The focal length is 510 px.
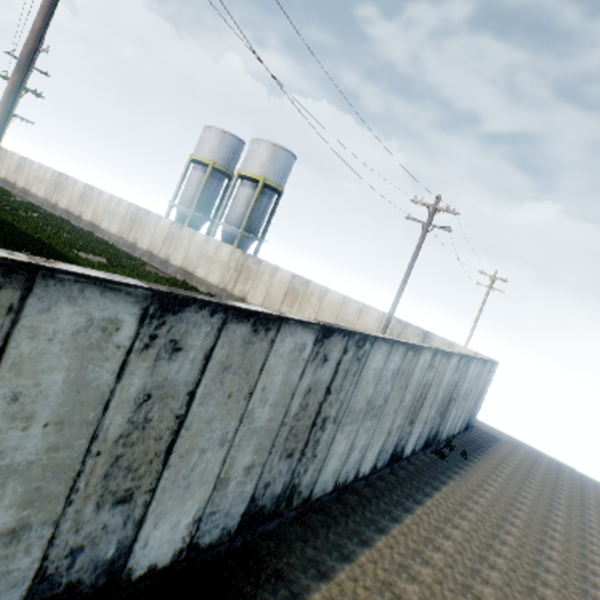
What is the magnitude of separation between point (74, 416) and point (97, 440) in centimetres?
46

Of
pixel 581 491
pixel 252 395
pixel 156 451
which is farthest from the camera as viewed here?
pixel 581 491

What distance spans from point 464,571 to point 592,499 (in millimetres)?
15921

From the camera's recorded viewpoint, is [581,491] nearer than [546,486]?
No

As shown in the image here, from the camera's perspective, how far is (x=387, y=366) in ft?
37.1

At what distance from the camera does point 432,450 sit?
19.5 m

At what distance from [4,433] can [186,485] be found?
2.91m

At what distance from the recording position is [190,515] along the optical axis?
665 cm

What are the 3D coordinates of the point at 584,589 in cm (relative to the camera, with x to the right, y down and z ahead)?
(652, 663, 1379)

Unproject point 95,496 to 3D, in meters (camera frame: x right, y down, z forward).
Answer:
(-1.97, 1.84, 4.96)

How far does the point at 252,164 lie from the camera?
4085 centimetres

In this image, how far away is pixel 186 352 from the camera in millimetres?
5269

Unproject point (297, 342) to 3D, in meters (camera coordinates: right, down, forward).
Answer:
(-0.08, 0.55, 7.32)

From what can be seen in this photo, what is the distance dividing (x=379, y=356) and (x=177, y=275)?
2710 centimetres

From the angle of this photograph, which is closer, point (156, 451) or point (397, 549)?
point (156, 451)

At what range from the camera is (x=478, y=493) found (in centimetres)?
1766

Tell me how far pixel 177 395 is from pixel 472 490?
1474cm

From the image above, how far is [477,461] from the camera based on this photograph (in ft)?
72.0

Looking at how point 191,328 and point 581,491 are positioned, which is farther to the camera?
point 581,491

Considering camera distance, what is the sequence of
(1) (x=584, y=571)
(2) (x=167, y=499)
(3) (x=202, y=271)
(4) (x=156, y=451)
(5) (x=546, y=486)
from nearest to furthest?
(4) (x=156, y=451)
(2) (x=167, y=499)
(1) (x=584, y=571)
(5) (x=546, y=486)
(3) (x=202, y=271)

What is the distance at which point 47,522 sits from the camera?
455cm

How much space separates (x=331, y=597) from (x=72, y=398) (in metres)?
6.10

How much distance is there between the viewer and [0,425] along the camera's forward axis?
12.2ft
